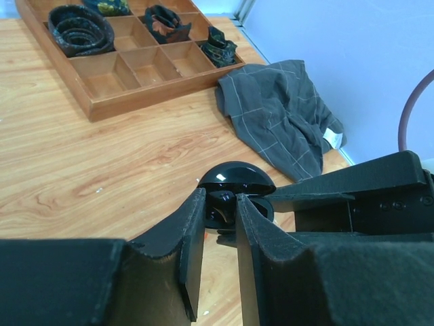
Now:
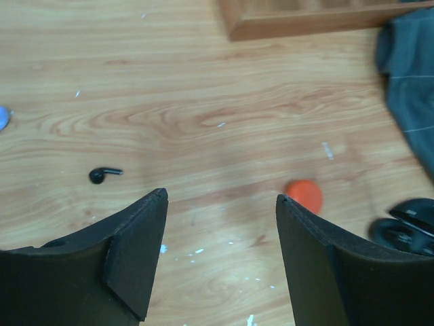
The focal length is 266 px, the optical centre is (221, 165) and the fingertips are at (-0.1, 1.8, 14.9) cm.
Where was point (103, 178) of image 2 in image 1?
out of view
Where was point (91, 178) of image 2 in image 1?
out of view
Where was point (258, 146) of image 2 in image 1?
[138, 198]
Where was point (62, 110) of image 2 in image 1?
out of view
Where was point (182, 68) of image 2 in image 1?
[49, 153]
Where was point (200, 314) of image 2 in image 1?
out of view
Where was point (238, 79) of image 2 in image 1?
[105, 149]
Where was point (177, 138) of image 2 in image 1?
[56, 213]
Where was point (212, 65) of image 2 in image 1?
[78, 144]
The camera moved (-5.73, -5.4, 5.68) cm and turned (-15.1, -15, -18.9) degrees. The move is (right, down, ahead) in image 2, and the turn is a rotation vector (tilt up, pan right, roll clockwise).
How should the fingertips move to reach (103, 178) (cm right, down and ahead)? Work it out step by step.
In image 1: out of view, so can't triangulate
Estimated depth ≈ 27.8 cm
Right of the camera = (x − centre x) × depth / focal length = (103 − 221) × 27.8 / 266 = -12.3 cm
Down from the camera = (y − centre y) × depth / focal length = (178 − 165) × 27.8 / 266 = 1.4 cm
From the fingertips = (right, down, depth) − fingertips = (-12.3, 1.4, 27.8) − (-0.1, 1.8, 14.9) = (-12.2, -0.4, 12.9) cm
Between the fingers? no
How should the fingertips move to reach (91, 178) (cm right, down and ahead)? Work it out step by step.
In image 1: out of view, so can't triangulate
Estimated depth ≈ 27.2 cm
Right of the camera = (x − centre x) × depth / focal length = (91 − 221) × 27.2 / 266 = -13.3 cm
Down from the camera = (y − centre y) × depth / focal length = (178 − 165) × 27.2 / 266 = 1.3 cm
From the fingertips = (right, down, depth) − fingertips = (-13.3, 1.3, 27.2) − (-0.1, 1.8, 14.9) = (-13.2, -0.5, 12.3) cm
Between the fingers? no
